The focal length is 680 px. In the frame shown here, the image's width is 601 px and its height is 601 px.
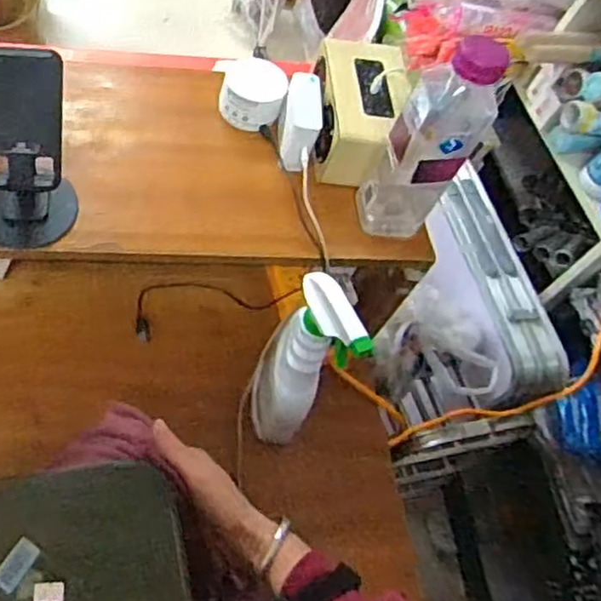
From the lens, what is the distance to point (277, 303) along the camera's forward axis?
0.842 meters

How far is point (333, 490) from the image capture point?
2.845 feet

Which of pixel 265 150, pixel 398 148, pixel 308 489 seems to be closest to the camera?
pixel 398 148

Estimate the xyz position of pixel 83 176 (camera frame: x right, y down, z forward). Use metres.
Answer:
(-0.214, -0.123, 0.631)

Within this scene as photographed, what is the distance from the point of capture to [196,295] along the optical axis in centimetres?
82.5

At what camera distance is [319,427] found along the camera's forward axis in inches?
34.21

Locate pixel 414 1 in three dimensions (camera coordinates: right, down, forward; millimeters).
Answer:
(231, -629, 1406)

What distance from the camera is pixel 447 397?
119.3 centimetres

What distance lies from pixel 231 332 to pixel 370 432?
194mm

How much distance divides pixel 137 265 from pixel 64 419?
0.211m

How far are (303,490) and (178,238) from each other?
1.284 feet

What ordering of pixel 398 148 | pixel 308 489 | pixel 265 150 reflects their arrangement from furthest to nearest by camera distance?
pixel 308 489, pixel 265 150, pixel 398 148

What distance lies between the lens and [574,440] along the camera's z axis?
1.339 metres

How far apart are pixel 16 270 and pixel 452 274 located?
0.792 meters

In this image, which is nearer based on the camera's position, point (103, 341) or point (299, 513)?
point (103, 341)

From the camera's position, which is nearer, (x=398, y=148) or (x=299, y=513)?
(x=398, y=148)

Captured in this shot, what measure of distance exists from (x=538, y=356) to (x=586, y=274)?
0.531 feet

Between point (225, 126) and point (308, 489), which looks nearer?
point (225, 126)

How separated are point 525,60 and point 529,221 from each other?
35.1 cm

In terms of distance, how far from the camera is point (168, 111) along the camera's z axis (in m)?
0.708

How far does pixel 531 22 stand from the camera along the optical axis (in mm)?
1441

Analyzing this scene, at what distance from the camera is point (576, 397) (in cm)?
131.5

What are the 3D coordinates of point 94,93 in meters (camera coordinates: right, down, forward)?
(-0.218, -0.220, 0.668)
